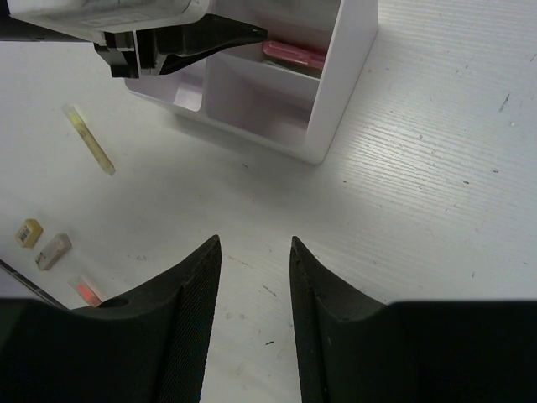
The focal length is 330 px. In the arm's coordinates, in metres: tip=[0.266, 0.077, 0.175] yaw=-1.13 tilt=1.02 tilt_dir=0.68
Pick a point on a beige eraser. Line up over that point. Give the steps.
Beige eraser: at (30, 230)
Going straight down, the gripper lands at: (325, 240)
Offset right in the image ≈ -0.384 m
Offset up in the image ≈ 0.008 m
Image right, in the arm's axes = (cos(yaw), sin(yaw)) = (cos(-1.13), sin(-1.13)) = (0.427, -0.904)
Image up, in the arm's axes = (-sin(yaw), cos(yaw)) = (0.904, 0.427)
Move = offset right · image right + offset up · image up = -0.384 · (0.427, -0.904) + 0.008 · (0.904, 0.427) = (-0.157, 0.351) m
Target = tip + move = (0.266, 0.077) + (-0.157, 0.351) = (0.109, 0.428) m
Distance to move = √((-0.157)² + 0.351²) = 0.385 m
Lined up already (within 0.02 m)? 0.385 ≥ 0.02, so no
